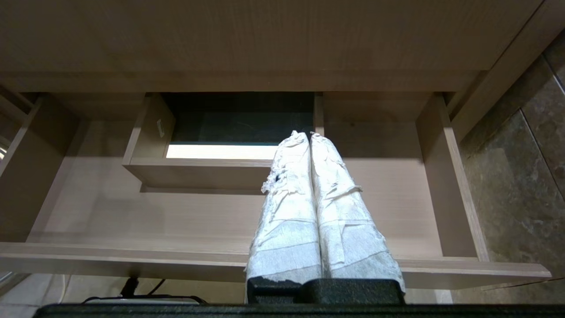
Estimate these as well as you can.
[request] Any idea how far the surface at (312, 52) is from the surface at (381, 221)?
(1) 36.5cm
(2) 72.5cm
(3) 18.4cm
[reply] (1)
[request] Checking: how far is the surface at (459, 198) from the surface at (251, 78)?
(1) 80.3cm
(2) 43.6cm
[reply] (2)
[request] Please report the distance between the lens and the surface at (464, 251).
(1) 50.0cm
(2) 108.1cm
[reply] (1)
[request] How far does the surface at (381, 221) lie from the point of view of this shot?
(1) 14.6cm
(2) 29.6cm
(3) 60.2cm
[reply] (3)
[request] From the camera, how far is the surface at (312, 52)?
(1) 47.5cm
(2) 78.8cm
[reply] (1)
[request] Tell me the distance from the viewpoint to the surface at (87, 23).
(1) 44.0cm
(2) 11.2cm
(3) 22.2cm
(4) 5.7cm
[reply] (1)
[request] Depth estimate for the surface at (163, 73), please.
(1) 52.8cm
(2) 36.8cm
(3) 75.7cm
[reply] (1)
